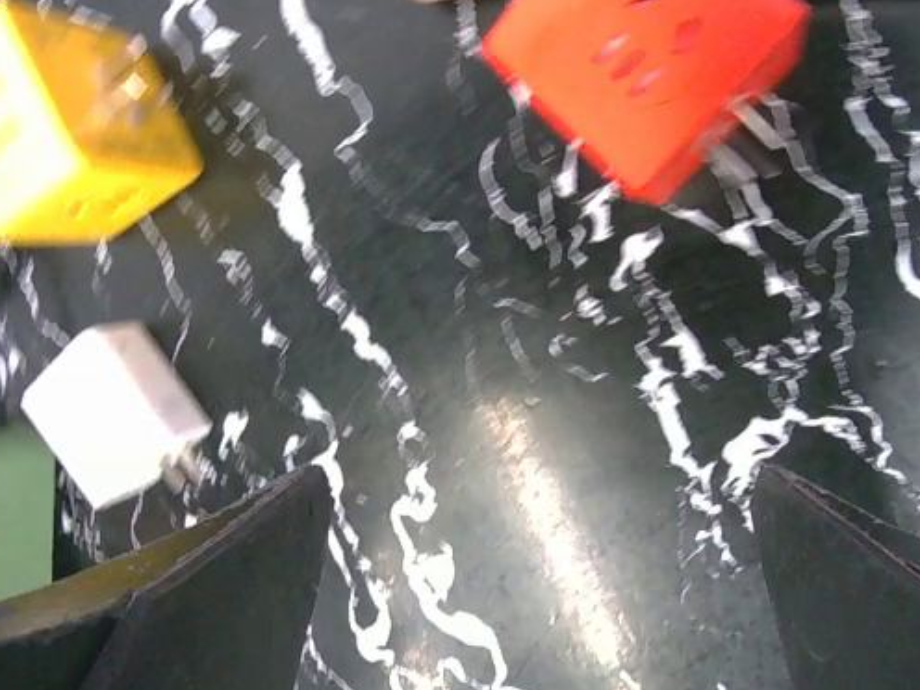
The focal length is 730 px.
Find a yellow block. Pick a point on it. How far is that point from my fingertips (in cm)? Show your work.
Where the fingertips would meet: at (540, 484), depth: about 14.9 cm
Yellow block: at (69, 145), depth: about 23.9 cm
Ahead = object depth - fingertip depth = 23.9 - 14.9 = 9.0 cm
Right of the fingertips: about -15.8 cm
Down from the fingertips: about -10.1 cm
Distance = sqrt(ahead^2 + right^2 + down^2) = sqrt(9.0^2 + (-15.8)^2 + (-10.1)^2) = 20.8 cm
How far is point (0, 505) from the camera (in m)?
0.324
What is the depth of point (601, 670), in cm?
28.7
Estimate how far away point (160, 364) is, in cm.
30.9
